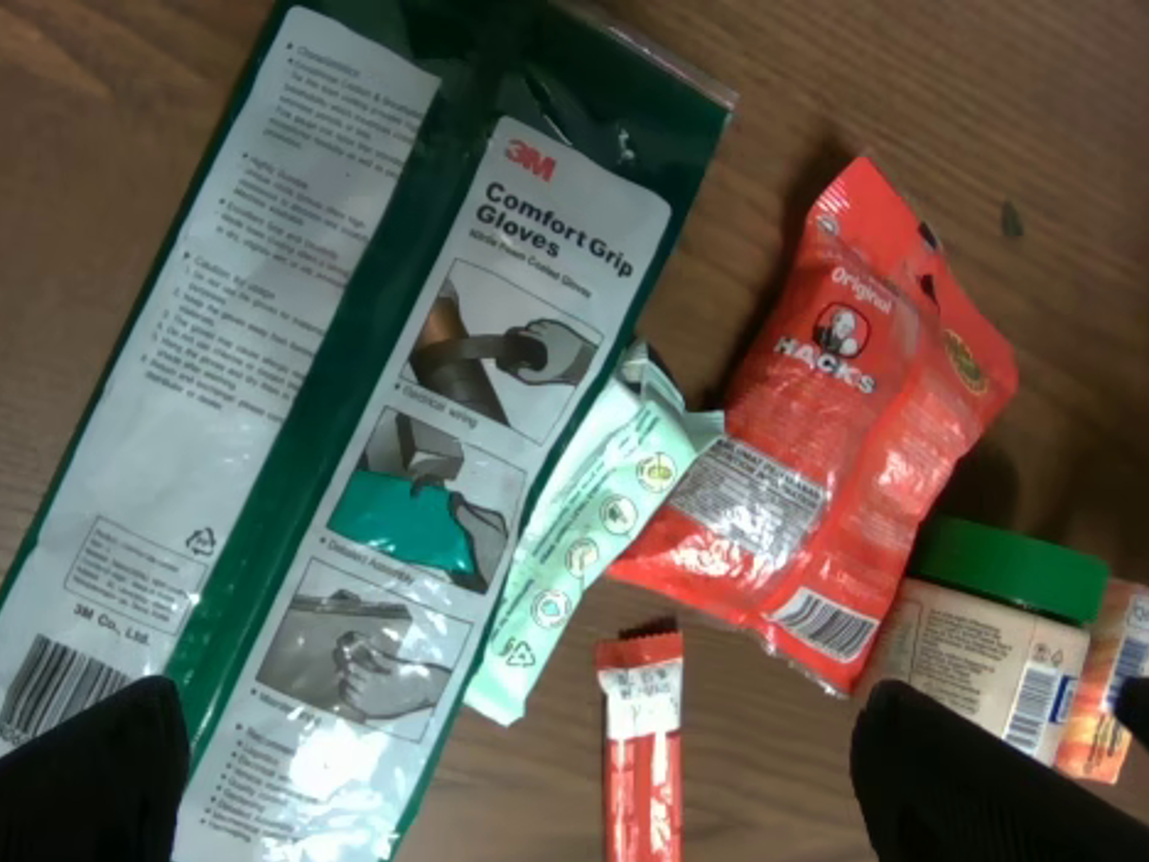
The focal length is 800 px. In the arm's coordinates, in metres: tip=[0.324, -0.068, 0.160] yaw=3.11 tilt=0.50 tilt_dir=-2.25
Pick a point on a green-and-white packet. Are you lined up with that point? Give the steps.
Green-and-white packet: at (637, 443)
Going straight down, the gripper lands at: (358, 532)
Gap right in the picture ≈ 0.088 m
Gap up in the picture ≈ 0.024 m
Picture right, in the arm's axes = (cos(yaw), sin(yaw)) = (cos(3.11), sin(3.11)) = (-1.000, 0.032)
Picture up, in the arm's axes = (-sin(yaw), cos(yaw)) = (-0.032, -1.000)
Move = gap right × picture right + gap up × picture up = 0.088 × (-1.000, 0.032) + 0.024 × (-0.032, -1.000) = (-0.089, -0.021) m
New position = tip + move = (0.324, -0.068) + (-0.089, -0.021) = (0.235, -0.089) m
Length of the move = √((-0.089)² + (-0.021)²) = 0.091 m
Lined up (within 0.02 m)? 0.091 ≥ 0.02, so no
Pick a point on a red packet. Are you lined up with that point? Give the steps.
Red packet: at (637, 661)
Going straight down, the gripper lands at: (358, 532)
Gap right in the picture ≈ 0.101 m
Gap up in the picture ≈ -0.056 m
Picture right, in the arm's axes = (cos(yaw), sin(yaw)) = (cos(3.11), sin(3.11)) = (-1.000, 0.032)
Picture up, in the arm's axes = (-sin(yaw), cos(yaw)) = (-0.032, -1.000)
Move = gap right × picture right + gap up × picture up = 0.101 × (-1.000, 0.032) + (-0.056) × (-0.032, -1.000) = (-0.099, 0.059) m
New position = tip + move = (0.324, -0.068) + (-0.099, 0.059) = (0.225, -0.009) m
Length of the move = √((-0.099)² + 0.059²) = 0.115 m
Lined up (within 0.02 m)? 0.115 ≥ 0.02, so no
